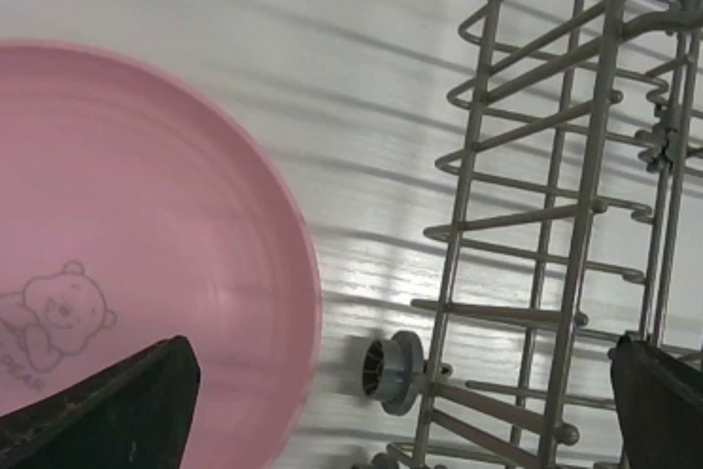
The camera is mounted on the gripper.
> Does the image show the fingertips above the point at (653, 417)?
Yes.
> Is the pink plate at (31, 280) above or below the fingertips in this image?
Above.
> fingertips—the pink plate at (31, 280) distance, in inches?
7.7 in.
